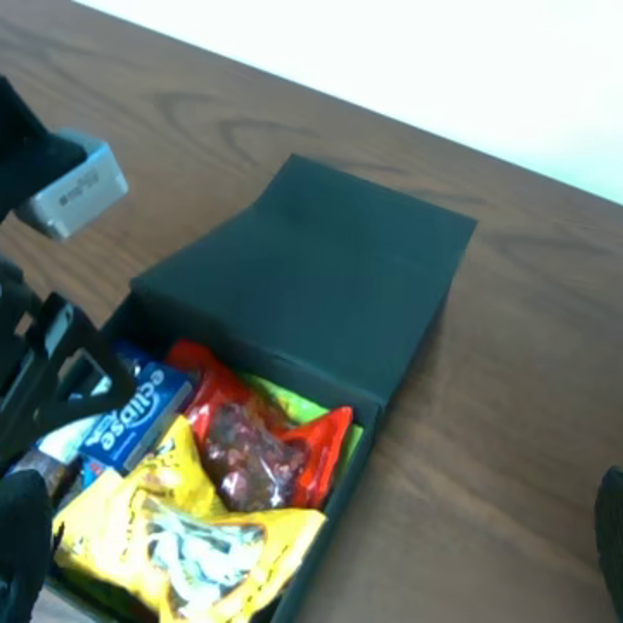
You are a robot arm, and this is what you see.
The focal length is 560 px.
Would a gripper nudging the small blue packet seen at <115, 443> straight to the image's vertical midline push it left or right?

right

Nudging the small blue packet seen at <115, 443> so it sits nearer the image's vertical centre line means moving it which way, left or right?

right

